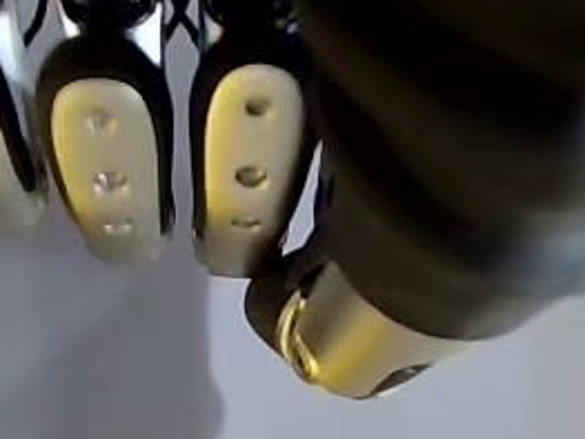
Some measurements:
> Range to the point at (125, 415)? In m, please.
0.675 meters
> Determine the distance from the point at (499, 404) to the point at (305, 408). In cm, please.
27.7 centimeters
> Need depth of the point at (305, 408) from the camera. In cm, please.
76.4 centimeters
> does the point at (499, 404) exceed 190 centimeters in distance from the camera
no
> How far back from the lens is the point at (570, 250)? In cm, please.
7.2 centimeters
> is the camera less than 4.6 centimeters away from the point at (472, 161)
no
